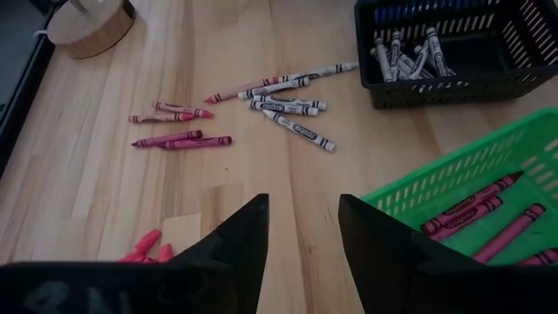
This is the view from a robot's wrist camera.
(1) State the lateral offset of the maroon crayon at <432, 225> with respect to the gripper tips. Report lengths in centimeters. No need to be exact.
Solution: 11 to the right
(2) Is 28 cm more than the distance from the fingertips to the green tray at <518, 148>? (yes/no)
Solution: yes
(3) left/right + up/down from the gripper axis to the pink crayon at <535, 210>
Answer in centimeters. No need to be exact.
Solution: 18 to the right, 5 down
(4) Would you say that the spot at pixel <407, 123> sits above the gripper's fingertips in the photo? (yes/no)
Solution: yes
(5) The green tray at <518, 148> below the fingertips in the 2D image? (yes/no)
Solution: no
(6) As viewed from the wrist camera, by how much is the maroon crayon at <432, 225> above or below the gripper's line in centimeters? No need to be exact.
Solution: 7 down
